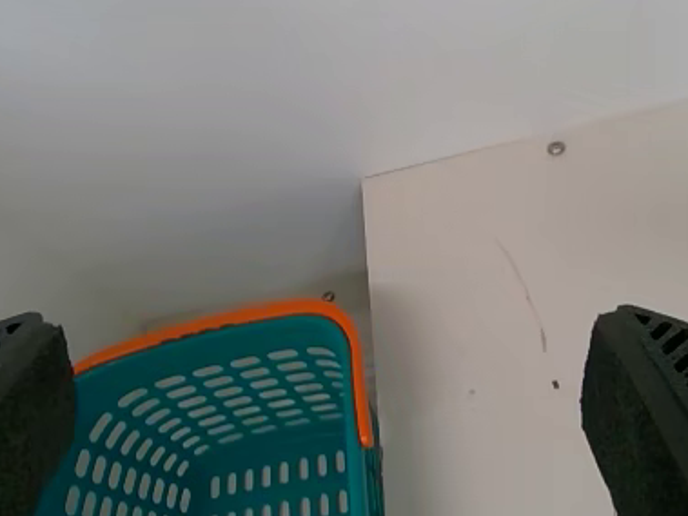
What's the camera's distance to the spot at pixel x=160, y=451? Answer: Around 67.1 cm.
Please report the distance between the lens and the spot at pixel x=603, y=202. Answer: Around 55.0 cm.
What's the camera's distance to the spot at pixel x=93, y=249? Answer: Around 73.5 cm.
